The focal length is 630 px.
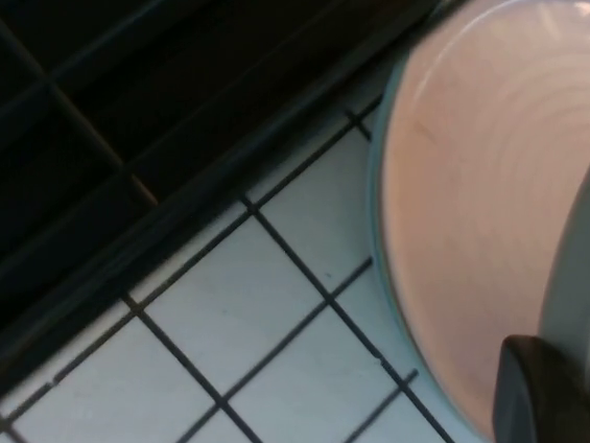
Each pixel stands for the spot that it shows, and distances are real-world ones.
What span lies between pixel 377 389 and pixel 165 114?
4.62 inches

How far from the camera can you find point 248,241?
21.3 cm

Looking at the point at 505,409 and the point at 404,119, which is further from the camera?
the point at 404,119

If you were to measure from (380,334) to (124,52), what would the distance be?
0.13 metres

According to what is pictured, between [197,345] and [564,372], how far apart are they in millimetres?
131

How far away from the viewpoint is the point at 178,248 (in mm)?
205

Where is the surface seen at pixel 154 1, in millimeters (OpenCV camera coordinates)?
(-45, -71, 207)

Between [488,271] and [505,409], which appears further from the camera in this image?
[488,271]

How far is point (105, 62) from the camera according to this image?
0.659 ft

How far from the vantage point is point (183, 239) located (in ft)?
0.67

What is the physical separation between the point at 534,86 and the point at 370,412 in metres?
0.14

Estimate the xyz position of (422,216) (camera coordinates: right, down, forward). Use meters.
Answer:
(0.045, -0.002, 0.222)

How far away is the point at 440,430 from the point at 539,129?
0.389ft

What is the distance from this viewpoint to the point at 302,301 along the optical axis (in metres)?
0.22

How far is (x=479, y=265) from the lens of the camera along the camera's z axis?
9.00 inches

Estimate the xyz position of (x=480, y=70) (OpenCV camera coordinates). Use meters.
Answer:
(0.068, -0.055, 0.233)

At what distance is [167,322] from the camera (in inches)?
8.09

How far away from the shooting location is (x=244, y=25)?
0.703 feet

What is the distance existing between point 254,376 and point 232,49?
0.11 meters

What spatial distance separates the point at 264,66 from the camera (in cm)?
21.4
